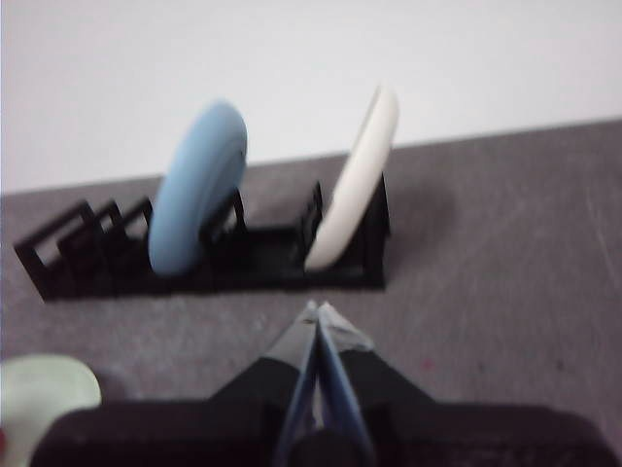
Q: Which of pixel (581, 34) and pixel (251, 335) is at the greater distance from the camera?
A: pixel (581, 34)
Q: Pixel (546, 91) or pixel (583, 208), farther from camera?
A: pixel (546, 91)
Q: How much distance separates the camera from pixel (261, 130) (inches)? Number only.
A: 32.0
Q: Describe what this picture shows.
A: A gripper faces a dark rack holding two upright plates on a grey surface, with part of a pale round dish at the lower left.
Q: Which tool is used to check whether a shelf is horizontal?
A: A spirit level.
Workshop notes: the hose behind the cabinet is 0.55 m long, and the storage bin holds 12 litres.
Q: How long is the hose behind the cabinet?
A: The hose behind the cabinet is 0.55 m long.
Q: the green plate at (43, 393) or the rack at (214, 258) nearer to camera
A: green plate
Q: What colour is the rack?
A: The rack is black.
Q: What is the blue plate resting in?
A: The blue plate is resting in the rack.
